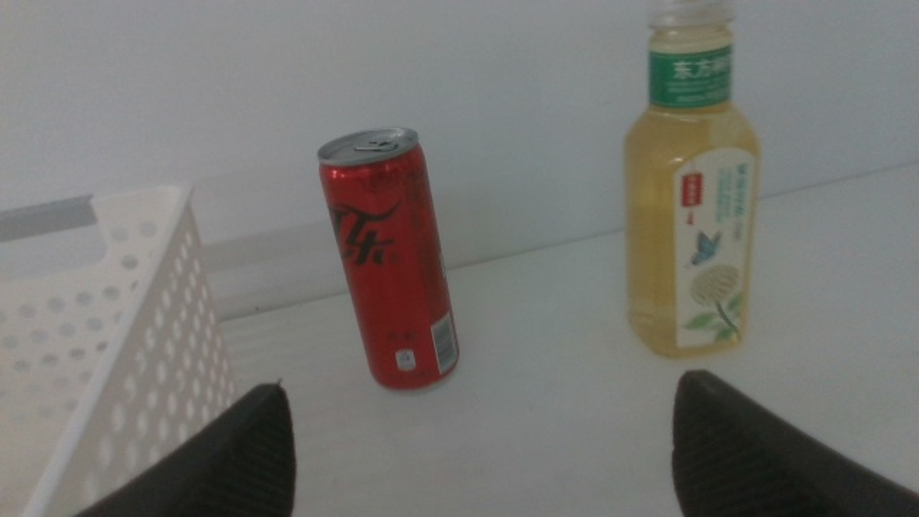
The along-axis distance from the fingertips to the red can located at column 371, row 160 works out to 20 centimetres.
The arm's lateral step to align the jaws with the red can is 5 centimetres left.
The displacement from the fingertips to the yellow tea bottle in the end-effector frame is 11 centimetres right, 1 centimetre up and 22 centimetres forward.
